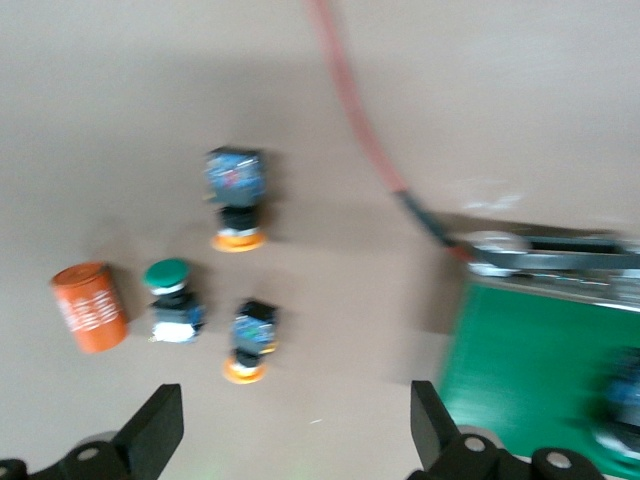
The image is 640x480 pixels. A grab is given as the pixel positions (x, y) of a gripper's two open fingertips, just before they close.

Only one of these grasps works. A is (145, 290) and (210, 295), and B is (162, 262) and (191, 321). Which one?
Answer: A

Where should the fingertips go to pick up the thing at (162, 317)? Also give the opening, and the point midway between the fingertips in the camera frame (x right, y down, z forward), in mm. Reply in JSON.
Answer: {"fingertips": [[151, 295], [207, 300]], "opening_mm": 60, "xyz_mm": [-141, 52, 377]}

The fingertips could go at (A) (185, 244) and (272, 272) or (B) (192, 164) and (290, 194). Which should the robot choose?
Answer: B

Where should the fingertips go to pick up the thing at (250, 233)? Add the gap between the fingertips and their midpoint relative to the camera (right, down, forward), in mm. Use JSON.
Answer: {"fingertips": [[218, 140], [262, 242]], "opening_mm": 90, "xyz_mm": [-66, -40, 314]}

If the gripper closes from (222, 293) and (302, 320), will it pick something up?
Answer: Yes

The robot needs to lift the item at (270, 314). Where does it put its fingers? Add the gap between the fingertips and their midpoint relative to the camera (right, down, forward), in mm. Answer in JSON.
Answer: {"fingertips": [[229, 327], [284, 346]], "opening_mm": 58, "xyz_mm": [-65, 91, 382]}

